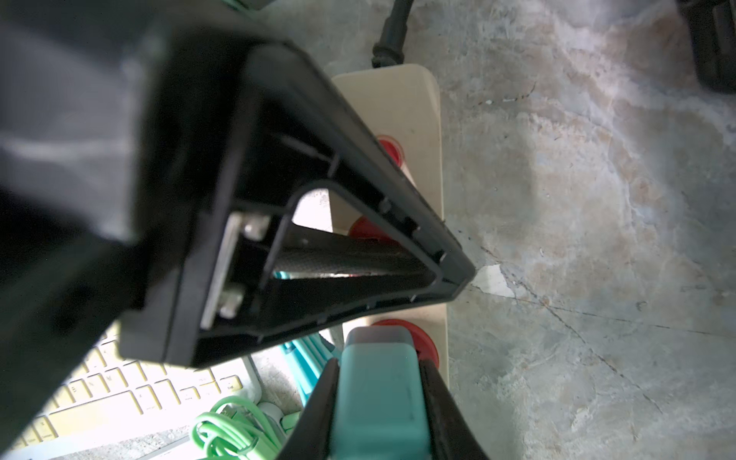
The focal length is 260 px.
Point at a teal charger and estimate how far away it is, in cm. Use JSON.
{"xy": [379, 419], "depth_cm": 6.8}
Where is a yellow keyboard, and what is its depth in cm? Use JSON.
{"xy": [121, 398], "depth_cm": 17.9}
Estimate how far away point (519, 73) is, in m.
0.115
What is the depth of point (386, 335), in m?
0.095
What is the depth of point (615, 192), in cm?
11.9
